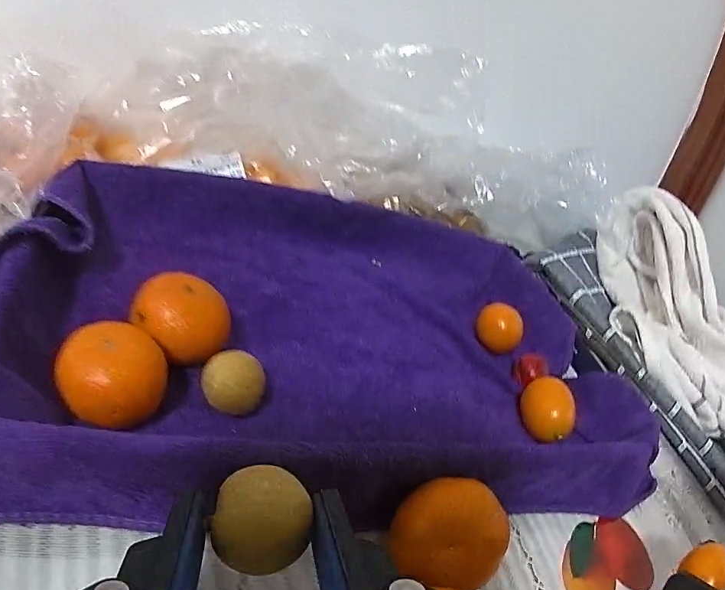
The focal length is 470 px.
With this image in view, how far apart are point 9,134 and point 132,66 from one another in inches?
4.78

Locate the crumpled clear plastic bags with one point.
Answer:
(188,90)

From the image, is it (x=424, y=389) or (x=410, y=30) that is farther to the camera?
(x=410, y=30)

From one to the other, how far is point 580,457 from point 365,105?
0.964ft

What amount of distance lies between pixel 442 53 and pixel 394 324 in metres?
0.222

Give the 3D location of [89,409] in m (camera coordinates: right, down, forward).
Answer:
(-0.088, 0.035, 0.130)

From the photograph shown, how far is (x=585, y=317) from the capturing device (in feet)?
1.232

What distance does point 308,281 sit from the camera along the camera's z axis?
0.901 feet

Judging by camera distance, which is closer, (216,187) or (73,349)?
(73,349)

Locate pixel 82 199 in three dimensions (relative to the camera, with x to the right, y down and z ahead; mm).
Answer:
(-146, -58, 218)

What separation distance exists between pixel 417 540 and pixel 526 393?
13.3 cm

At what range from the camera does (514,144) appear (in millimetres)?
478

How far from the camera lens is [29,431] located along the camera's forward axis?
97 millimetres

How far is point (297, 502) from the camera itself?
10.3 centimetres

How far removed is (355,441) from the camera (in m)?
0.187

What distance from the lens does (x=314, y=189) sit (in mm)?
314

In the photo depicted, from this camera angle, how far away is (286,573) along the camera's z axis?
0.131 meters

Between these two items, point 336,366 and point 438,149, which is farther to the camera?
point 438,149
